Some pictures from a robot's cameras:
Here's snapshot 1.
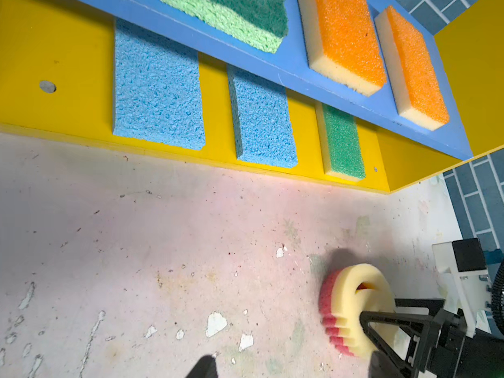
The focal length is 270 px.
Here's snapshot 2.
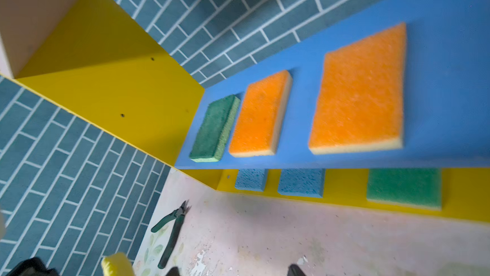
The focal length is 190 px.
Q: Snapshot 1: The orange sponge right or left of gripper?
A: right
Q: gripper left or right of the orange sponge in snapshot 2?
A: left
